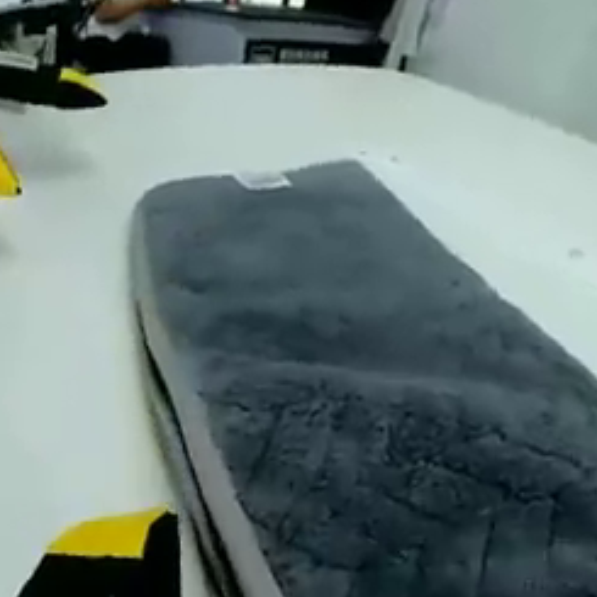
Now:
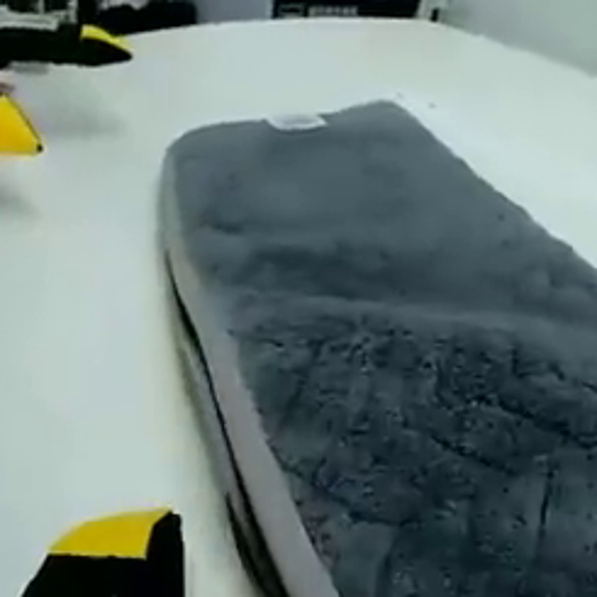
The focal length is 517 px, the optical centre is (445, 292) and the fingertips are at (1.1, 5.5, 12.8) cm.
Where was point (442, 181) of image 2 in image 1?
[402, 244]
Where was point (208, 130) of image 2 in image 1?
[177, 184]
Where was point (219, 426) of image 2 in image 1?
[191, 478]
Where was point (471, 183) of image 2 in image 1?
[429, 246]
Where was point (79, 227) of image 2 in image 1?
[53, 267]
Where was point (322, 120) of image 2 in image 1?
[287, 180]
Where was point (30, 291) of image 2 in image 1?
[7, 330]
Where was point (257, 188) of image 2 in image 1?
[223, 247]
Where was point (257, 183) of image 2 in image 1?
[223, 242]
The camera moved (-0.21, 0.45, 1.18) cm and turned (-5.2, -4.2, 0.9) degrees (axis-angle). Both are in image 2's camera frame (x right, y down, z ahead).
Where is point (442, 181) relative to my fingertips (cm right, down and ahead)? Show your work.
Match in image 1: (402, 244)
Lens distortion: too large to triangulate
Depth by eye ≈ 26.1 cm
Right of the camera = (x - centre x) * depth / focal length = (442 - 445) * 26.1 / 517 = -0.2 cm
Down from the camera = (y - centre y) * depth / focal length = (181 - 292) * 26.1 / 517 = -5.6 cm
From the fingertips = (right, down, depth) - fingertips = (-0.2, -5.6, 26.1) - (1.1, 5.5, 12.8) = (-1.3, -11.1, 13.3) cm
Between the fingers? no
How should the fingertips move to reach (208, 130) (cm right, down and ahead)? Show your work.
Match in image 1: (177, 184)
Lens distortion: too large to triangulate
Depth by eye ≈ 28.3 cm
Right of the camera ≈ -14.6 cm
Down from the camera ≈ -10.0 cm
From the fingertips = (right, down, depth) - fingertips = (-14.6, -10.0, 28.3) - (1.1, 5.5, 12.8) = (-15.7, -15.5, 15.5) cm
Between the fingers? no
